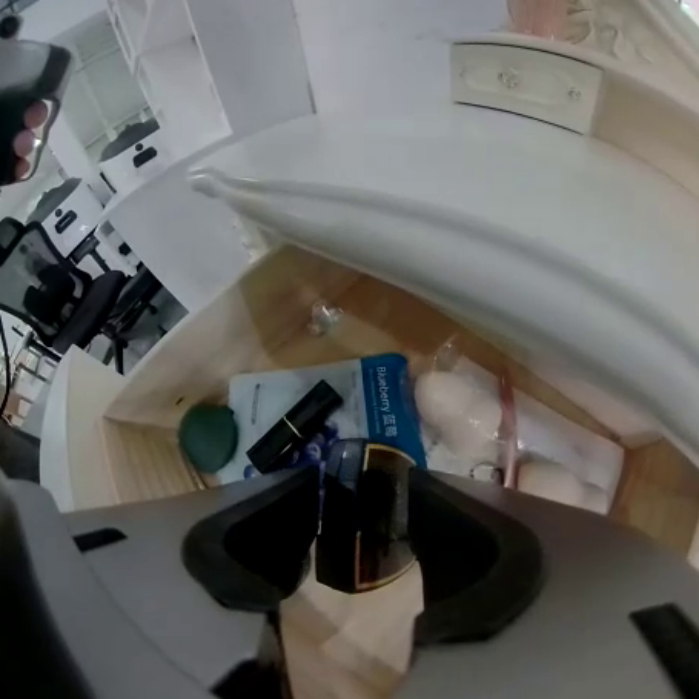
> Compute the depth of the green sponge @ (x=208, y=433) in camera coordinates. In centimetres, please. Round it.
about 15 cm
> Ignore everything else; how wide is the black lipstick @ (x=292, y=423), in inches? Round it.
about 1 in
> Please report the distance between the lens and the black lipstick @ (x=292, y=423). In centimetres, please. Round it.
about 14 cm
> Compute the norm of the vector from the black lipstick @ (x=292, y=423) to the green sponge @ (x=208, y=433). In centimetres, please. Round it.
about 7 cm
